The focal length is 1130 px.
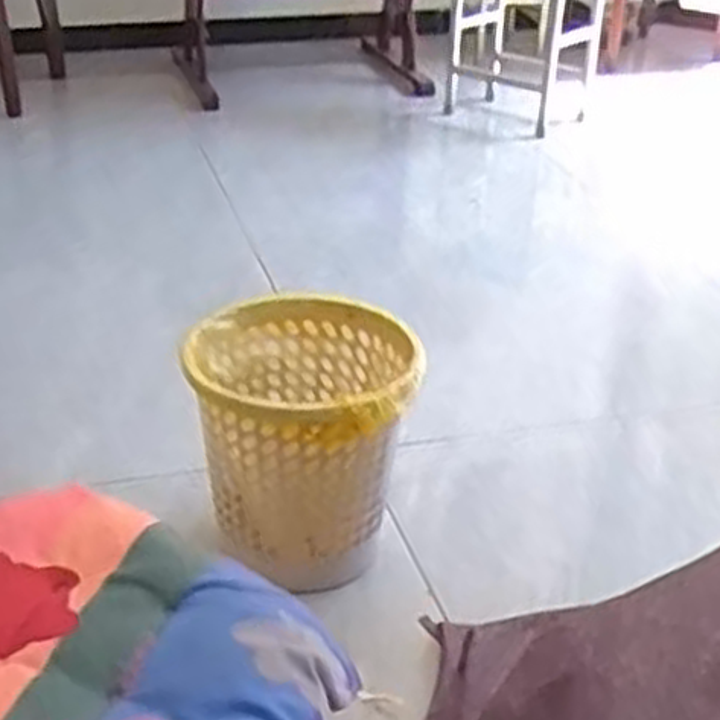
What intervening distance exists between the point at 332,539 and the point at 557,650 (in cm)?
38.5

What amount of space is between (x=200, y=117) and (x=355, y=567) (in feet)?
5.20

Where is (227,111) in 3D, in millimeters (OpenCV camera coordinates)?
(-312, -585, 2650)

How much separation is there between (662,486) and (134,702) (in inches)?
40.13

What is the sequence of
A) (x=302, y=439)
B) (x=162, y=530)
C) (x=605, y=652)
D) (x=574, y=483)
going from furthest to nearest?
1. (x=574, y=483)
2. (x=302, y=439)
3. (x=605, y=652)
4. (x=162, y=530)

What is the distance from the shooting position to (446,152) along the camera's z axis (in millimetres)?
2921

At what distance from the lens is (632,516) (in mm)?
1421

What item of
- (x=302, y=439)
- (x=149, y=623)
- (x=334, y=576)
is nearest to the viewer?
(x=149, y=623)

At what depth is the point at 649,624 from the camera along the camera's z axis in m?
0.87

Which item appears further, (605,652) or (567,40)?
(567,40)

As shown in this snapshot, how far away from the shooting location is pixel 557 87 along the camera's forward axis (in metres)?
2.82

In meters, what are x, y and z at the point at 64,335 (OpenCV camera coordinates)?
(-0.492, -0.041, 1.859)

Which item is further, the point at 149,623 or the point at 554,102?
the point at 554,102

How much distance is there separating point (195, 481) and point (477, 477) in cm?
38.6

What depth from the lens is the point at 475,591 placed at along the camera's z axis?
1304 mm

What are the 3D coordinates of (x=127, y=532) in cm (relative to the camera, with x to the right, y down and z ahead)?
(-15.2, 11.2, 72.8)

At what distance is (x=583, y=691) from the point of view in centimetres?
82.0

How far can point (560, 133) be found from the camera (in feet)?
9.27

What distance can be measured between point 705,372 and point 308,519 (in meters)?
0.94

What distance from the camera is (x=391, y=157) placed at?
291.2 centimetres

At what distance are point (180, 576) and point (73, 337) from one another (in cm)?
122.6

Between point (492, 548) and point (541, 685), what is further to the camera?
point (492, 548)

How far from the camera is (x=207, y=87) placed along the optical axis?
2.82m
